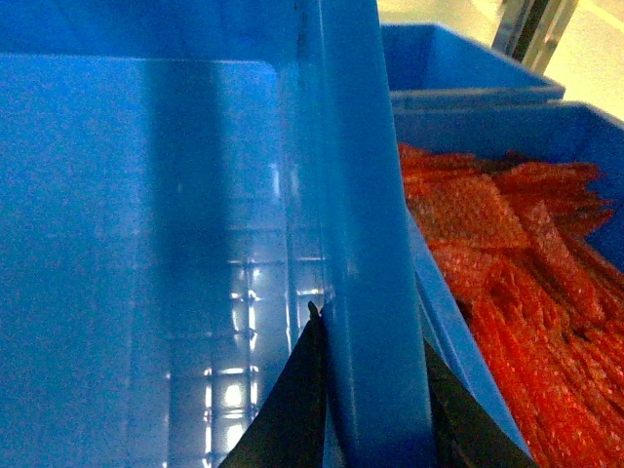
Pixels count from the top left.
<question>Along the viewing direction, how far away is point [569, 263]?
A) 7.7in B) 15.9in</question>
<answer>B</answer>
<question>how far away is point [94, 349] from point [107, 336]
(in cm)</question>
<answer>0.9cm</answer>
